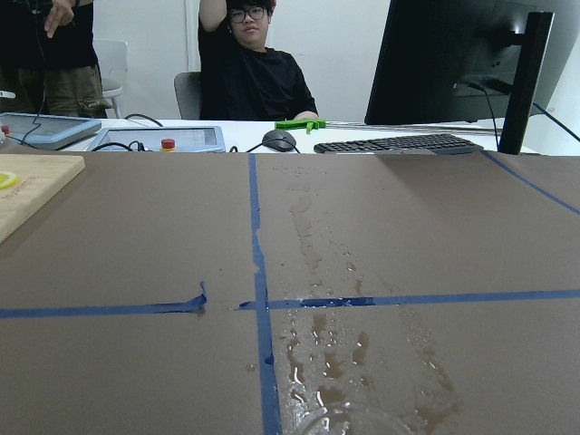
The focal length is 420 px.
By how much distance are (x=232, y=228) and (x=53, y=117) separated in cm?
95.9

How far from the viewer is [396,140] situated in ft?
3.69

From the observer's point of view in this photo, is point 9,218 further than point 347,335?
Yes

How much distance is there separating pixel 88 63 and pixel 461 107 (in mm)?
1365

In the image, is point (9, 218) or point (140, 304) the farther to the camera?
point (9, 218)

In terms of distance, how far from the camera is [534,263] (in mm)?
403

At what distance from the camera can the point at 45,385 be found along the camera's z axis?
0.807 feet

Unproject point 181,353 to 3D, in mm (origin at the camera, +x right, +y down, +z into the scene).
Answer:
(-72, 90, 275)

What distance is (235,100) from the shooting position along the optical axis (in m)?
1.63

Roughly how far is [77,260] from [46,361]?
124 millimetres

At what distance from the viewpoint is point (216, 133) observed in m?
1.06

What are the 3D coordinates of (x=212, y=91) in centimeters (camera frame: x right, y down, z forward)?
(-31.2, -49.4, 166.7)

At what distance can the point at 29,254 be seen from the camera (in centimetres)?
37.5

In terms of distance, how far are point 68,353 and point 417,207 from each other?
1.297 feet

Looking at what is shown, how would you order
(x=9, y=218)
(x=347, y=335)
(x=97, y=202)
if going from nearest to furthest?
(x=347, y=335), (x=9, y=218), (x=97, y=202)

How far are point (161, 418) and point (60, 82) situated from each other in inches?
62.19

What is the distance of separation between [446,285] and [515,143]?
1.794ft

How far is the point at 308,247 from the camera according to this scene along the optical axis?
41.0cm

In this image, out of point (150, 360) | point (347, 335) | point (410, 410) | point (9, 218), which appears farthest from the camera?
point (9, 218)

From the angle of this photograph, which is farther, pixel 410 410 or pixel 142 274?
pixel 142 274

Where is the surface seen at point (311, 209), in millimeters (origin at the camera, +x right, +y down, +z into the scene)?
(24, -7, 494)

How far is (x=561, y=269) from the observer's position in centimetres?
39.4

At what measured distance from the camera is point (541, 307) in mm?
338
